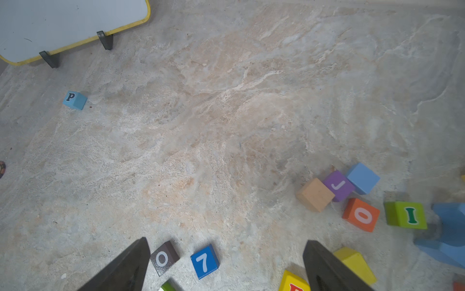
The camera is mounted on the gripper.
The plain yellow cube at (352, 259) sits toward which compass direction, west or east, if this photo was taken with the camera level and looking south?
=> west
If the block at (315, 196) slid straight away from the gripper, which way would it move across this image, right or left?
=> right
